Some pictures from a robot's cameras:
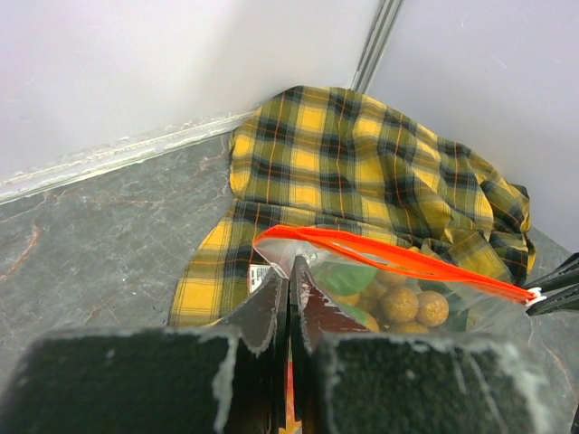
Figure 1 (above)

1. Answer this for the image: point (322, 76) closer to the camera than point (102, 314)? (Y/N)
N
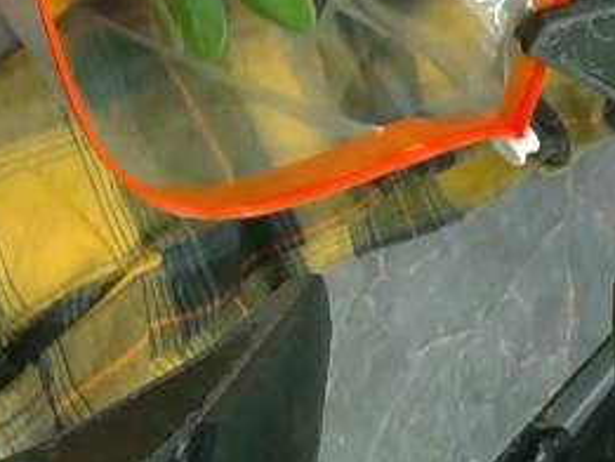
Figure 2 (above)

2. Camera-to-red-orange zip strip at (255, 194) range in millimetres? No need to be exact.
around 246 millimetres
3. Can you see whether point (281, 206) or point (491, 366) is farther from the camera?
point (491, 366)
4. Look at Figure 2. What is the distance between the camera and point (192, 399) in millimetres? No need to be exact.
around 99 millimetres
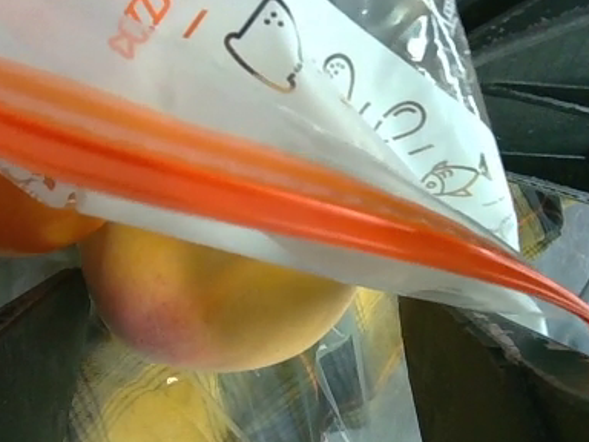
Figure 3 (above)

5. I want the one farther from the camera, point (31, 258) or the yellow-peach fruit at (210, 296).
point (31, 258)
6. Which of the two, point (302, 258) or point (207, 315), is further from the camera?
point (207, 315)
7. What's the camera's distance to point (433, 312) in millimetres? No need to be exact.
around 124 millimetres
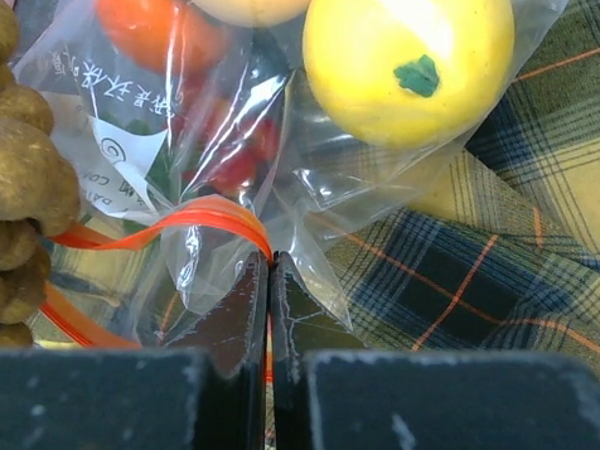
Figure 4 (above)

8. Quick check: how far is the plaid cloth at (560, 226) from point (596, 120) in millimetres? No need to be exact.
around 49 millimetres
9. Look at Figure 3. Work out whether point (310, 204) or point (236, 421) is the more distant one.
point (236, 421)
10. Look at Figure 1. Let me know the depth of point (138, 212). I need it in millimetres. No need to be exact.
around 516 millimetres
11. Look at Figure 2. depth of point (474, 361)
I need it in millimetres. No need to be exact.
around 466 millimetres
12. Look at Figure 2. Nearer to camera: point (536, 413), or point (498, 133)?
point (498, 133)
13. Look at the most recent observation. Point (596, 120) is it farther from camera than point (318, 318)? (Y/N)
Y
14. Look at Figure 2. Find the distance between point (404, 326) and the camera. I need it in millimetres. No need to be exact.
around 423 millimetres
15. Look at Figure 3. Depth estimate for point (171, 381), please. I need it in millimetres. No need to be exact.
around 195 millimetres
